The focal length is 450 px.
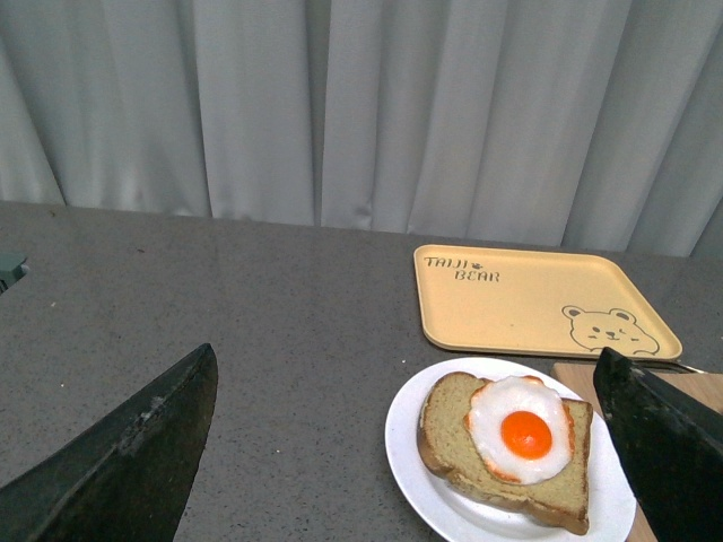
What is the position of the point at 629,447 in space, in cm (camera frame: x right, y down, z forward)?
(5.2, 3.3, 8.6)

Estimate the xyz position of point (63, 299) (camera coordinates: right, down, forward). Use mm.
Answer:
(-366, 27, 551)

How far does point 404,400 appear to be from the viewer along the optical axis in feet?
1.35

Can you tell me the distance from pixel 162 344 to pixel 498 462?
364 millimetres

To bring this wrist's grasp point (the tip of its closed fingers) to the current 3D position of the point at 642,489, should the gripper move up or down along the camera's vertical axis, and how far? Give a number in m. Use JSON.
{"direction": "down", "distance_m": 0.021}

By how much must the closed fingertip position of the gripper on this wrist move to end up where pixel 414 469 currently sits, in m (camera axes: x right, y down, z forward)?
(0.032, 0.135, 0.258)

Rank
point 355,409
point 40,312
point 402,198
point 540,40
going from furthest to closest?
point 402,198 > point 540,40 > point 40,312 > point 355,409

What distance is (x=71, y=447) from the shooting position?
0.220ft

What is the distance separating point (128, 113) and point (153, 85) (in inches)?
2.22

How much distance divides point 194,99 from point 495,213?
1.608ft

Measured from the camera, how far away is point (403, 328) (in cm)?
54.4

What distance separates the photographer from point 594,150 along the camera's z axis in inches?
26.53

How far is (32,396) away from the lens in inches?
16.70

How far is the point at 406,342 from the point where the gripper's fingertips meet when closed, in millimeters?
426

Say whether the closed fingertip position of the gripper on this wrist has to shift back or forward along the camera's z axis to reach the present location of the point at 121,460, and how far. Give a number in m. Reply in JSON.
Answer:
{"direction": "back", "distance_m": 0.037}

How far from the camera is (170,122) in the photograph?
667 millimetres

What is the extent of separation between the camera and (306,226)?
753mm

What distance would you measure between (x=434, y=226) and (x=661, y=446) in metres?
0.67

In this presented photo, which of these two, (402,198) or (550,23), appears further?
(402,198)

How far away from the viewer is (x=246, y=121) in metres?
0.66

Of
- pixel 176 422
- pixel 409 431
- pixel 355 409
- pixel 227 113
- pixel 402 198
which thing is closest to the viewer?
pixel 176 422

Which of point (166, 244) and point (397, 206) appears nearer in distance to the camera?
point (166, 244)

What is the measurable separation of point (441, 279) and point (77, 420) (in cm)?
45.3

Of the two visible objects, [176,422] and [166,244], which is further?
[166,244]

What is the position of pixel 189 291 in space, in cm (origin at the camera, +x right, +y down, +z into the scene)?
(-22.1, 1.8, 58.0)

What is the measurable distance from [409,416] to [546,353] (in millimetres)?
206

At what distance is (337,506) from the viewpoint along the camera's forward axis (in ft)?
1.15
